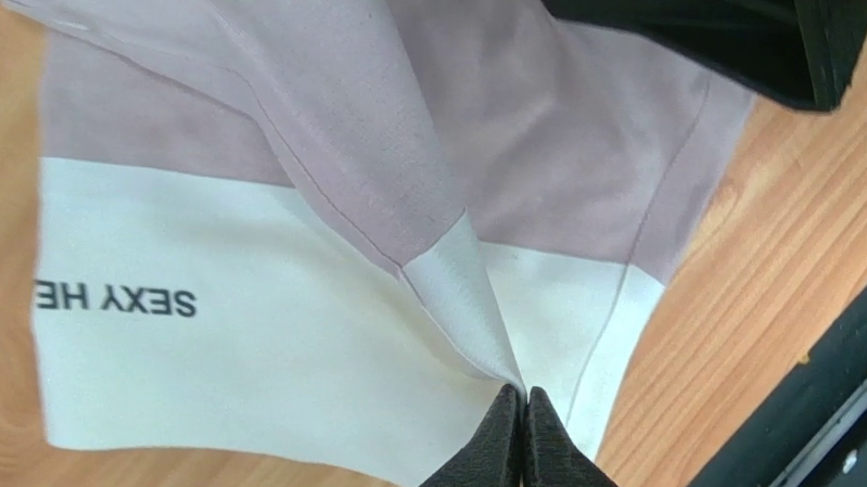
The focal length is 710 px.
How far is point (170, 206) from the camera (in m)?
0.175
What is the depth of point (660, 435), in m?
0.222
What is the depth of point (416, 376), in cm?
20.5
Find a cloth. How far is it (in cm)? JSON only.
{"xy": [379, 170], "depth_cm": 15.1}
